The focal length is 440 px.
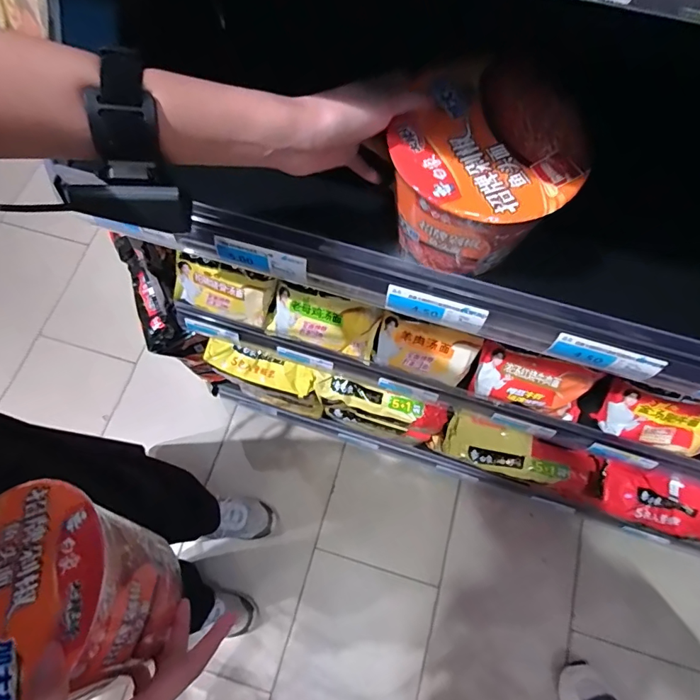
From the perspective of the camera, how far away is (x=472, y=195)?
0.306 meters

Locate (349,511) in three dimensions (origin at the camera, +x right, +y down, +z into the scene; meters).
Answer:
(-0.001, 0.409, 1.113)

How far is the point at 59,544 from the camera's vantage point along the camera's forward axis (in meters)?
0.283

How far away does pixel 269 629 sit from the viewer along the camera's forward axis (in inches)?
40.41

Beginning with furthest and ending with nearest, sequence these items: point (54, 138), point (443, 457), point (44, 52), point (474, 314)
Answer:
point (443, 457) > point (474, 314) > point (54, 138) > point (44, 52)

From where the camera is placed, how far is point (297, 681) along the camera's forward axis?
992 millimetres

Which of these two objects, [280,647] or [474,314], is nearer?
[474,314]

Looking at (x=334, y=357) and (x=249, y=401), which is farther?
(x=249, y=401)

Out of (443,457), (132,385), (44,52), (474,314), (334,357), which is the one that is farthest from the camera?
(132,385)

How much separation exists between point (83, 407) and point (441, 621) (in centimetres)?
106.4

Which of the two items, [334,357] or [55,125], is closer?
[55,125]

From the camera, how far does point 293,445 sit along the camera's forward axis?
114.7cm

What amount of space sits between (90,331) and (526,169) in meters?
1.303

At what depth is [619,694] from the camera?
100.8 centimetres

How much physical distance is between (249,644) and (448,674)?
46.1 cm

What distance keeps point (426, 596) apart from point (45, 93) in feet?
3.720

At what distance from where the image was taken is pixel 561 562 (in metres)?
1.062

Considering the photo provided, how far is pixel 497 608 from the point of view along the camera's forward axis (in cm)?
103.9

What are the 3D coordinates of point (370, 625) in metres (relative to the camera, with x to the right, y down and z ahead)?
(0.047, 0.647, 1.032)

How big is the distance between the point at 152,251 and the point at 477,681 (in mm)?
1119

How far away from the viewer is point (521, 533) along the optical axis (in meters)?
1.081

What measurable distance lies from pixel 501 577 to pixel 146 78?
3.853ft

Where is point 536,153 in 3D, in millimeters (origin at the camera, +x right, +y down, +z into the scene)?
(136, -144, 322)
